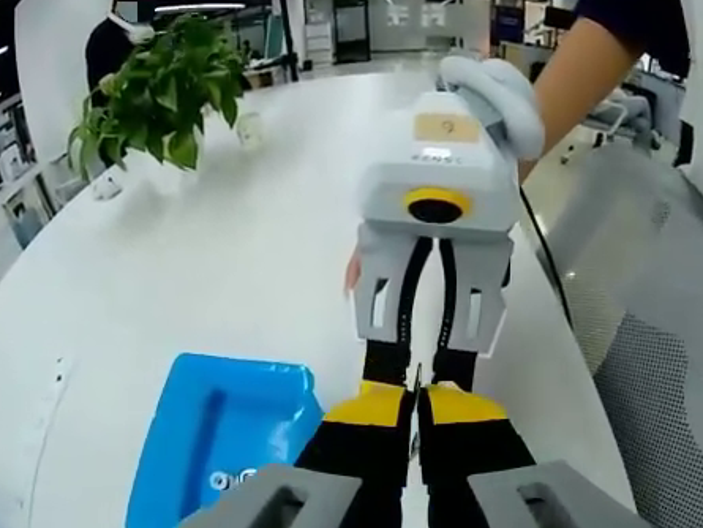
Question: I'm trying to tell which is farther from the camera, the point at (460,234) or the point at (258,299). Reply in plain English.
Answer: The point at (258,299).

Question: I'm trying to tell which is farther from the camera, the point at (334,24) or the point at (455,339). Reply in plain English.
Answer: The point at (334,24).

Question: I'm trying to tell which is farther from the camera, the point at (488,24) or the point at (487,279). Reply in plain English.
Answer: The point at (488,24).

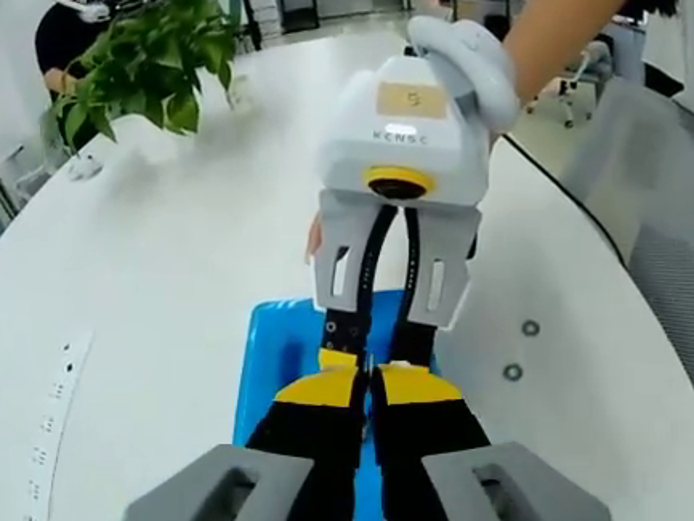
Question: I'm trying to tell which is farther from the camera, the point at (161,268) or the point at (338,77). Reply in plain English.
Answer: The point at (338,77).

Question: I'm trying to tell which is farther from the camera, the point at (316,183) or the point at (526,133). Reply in plain English.
Answer: The point at (526,133).

Question: I'm trying to tell which is farther from the camera, the point at (319,257) or the point at (412,380). Reply in plain English.
Answer: The point at (319,257).

